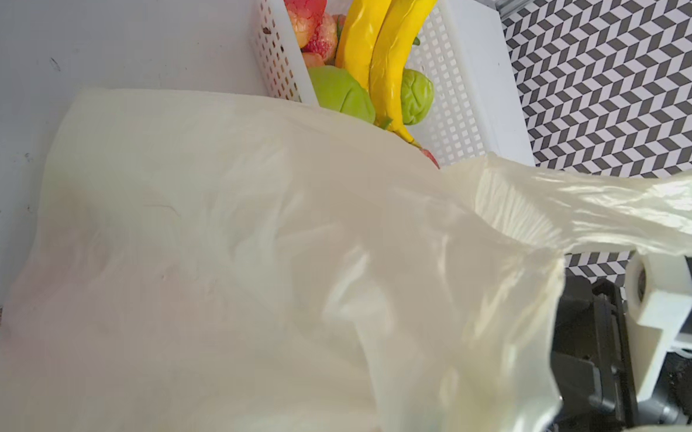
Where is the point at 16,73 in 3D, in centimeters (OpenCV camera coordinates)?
(-22.4, -9.3, 31.3)

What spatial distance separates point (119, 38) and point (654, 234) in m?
0.404

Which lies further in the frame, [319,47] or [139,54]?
[319,47]

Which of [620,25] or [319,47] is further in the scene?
[620,25]

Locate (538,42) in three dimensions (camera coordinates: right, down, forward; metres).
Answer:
(0.413, -0.345, 0.768)

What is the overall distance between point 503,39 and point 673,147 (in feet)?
1.251

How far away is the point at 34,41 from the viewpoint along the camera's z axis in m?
0.322

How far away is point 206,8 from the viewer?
1.333 ft

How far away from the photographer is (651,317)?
0.570ft

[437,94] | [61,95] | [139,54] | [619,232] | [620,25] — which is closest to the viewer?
[619,232]

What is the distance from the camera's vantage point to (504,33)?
82.1cm

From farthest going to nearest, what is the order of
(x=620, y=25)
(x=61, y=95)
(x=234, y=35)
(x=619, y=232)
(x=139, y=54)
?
1. (x=620, y=25)
2. (x=234, y=35)
3. (x=139, y=54)
4. (x=61, y=95)
5. (x=619, y=232)

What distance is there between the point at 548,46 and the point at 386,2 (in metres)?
0.517

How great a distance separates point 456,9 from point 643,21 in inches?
13.03

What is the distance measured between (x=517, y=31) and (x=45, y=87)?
0.815 metres

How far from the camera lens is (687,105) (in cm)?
58.5

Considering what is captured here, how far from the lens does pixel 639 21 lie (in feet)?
2.036

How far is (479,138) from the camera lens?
19.12 inches

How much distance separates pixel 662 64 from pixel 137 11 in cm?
77.4

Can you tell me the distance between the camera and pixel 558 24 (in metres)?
0.731

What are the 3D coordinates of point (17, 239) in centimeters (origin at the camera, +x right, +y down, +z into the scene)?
(-20.9, 1.4, 29.6)

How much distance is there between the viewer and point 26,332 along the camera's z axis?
0.284m
